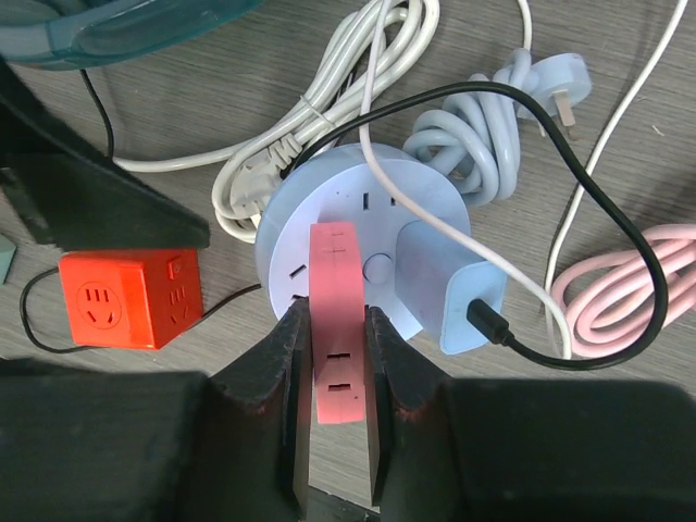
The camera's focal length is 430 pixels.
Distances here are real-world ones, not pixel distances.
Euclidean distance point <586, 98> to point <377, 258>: 15.7 cm
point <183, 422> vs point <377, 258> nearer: point <183, 422>
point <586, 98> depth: 23.1 cm
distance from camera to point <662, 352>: 26.1 cm
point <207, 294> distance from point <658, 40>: 31.1 cm
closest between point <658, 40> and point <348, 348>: point <348, 348>
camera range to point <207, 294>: 30.9 cm
